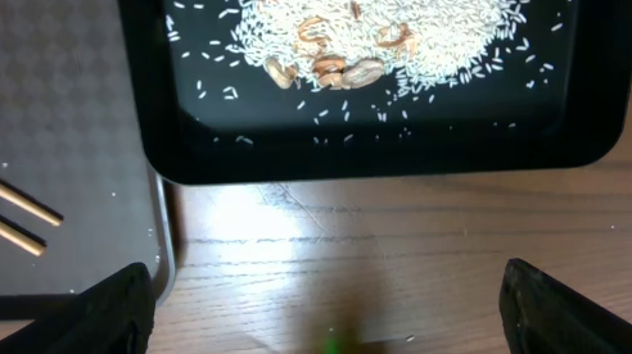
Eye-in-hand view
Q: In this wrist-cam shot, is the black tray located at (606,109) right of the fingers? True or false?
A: True
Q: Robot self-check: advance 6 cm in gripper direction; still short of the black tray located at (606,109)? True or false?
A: True
